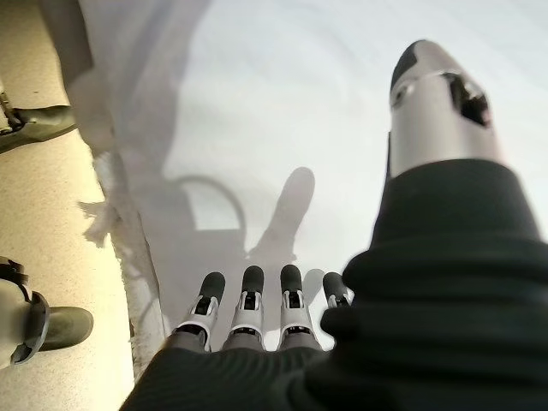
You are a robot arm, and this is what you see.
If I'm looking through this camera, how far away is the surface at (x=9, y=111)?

20 inches.

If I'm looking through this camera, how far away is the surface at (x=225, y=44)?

8 inches.

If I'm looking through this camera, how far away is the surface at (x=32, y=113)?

20 inches.

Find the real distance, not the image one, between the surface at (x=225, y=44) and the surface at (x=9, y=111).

Estimated: 22 inches.

